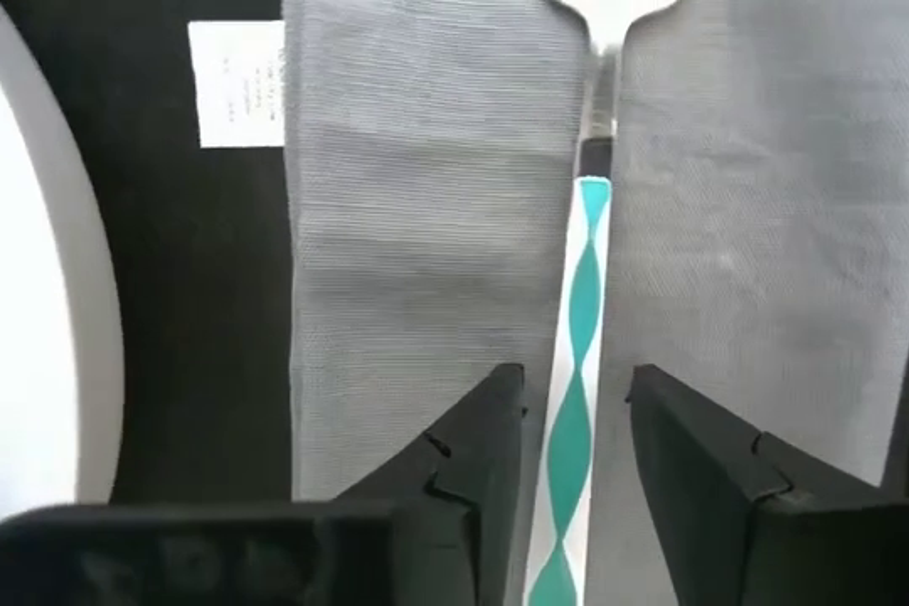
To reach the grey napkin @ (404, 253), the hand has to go left.
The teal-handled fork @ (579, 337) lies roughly 1.3 centimeters from the fingertips.
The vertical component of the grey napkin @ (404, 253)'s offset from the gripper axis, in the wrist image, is 2.8 centimeters up.
